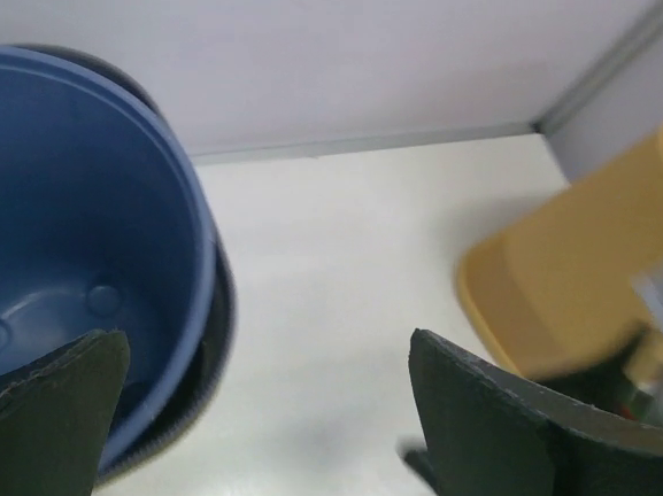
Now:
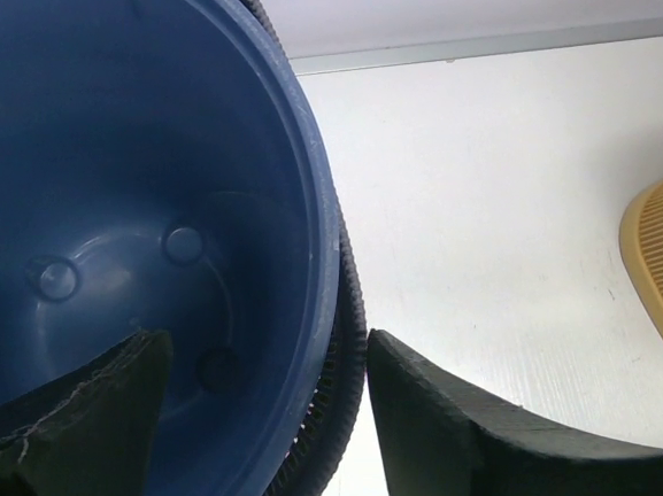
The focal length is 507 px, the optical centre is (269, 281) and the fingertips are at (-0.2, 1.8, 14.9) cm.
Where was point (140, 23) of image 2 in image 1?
[77, 125]
